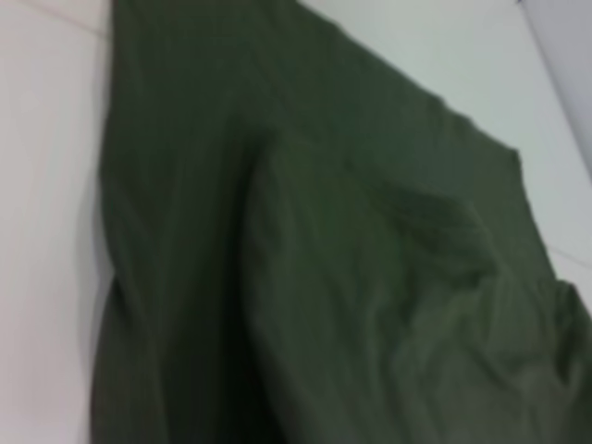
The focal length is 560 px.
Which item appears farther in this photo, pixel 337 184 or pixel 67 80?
pixel 337 184

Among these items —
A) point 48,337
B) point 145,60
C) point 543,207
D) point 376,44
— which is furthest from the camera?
point 543,207

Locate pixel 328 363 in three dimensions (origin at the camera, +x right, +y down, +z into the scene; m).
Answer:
(0.021, 0.076, 0.309)

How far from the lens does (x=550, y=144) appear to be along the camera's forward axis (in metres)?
0.784

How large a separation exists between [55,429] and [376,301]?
8.37 inches

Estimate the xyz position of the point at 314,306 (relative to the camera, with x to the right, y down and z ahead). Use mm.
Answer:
(14, 46, 321)

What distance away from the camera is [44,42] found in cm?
27.6

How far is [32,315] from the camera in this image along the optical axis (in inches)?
8.66

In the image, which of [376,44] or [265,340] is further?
[376,44]

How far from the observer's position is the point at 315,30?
46.2cm

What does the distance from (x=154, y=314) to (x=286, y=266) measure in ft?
0.303

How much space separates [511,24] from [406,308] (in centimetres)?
71.1

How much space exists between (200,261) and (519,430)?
0.931ft

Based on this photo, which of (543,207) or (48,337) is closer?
(48,337)

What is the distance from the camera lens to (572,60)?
94.3 cm

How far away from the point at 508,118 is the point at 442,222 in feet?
1.001

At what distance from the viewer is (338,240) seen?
36.6cm

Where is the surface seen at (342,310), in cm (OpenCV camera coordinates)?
(3.1, 5.1, 33.7)

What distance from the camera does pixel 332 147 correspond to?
1.340ft

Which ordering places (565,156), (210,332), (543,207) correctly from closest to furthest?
(210,332), (543,207), (565,156)

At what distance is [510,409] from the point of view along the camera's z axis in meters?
0.418

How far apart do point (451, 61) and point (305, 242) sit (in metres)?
0.410

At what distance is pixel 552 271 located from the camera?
589 mm
